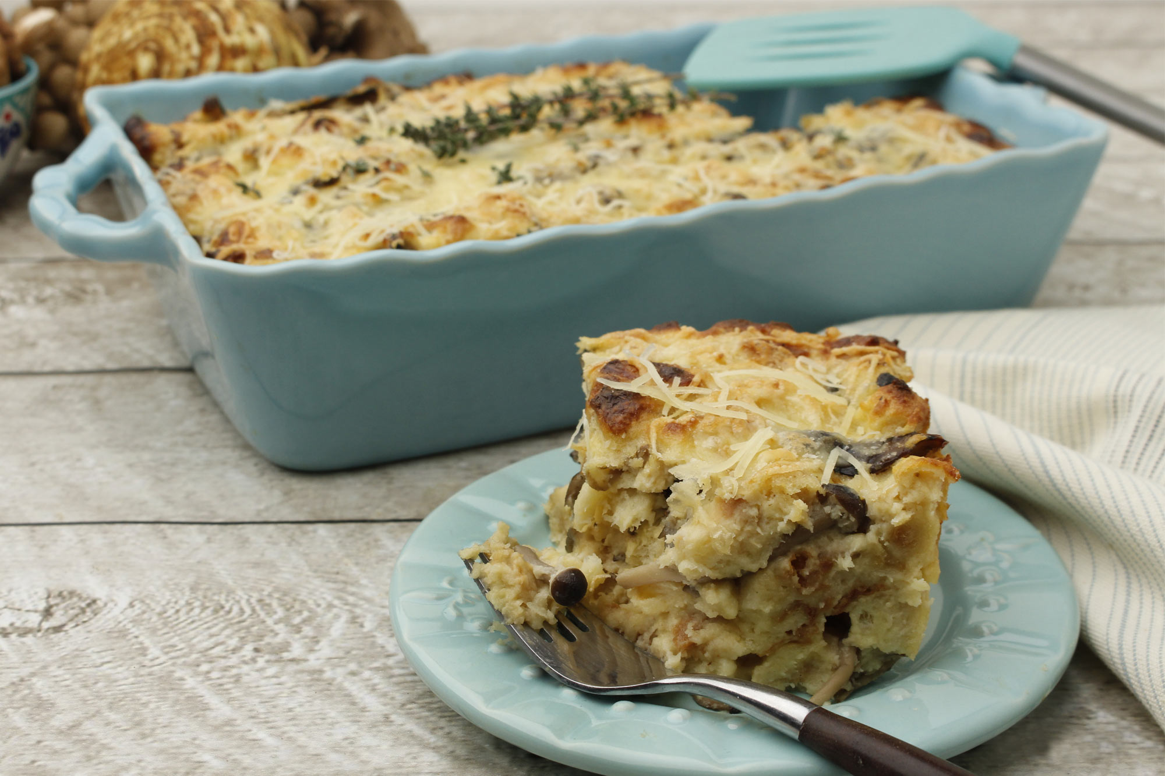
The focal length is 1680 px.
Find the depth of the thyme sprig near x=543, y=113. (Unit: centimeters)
about 63.4 cm

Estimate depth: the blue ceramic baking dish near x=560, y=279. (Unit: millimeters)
about 514 mm

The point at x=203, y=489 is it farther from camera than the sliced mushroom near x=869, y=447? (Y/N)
Y

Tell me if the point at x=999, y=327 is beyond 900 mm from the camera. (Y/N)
N

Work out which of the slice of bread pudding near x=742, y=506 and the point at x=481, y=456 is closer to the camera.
the slice of bread pudding near x=742, y=506

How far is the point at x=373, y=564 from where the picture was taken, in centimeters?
about 48.3 cm

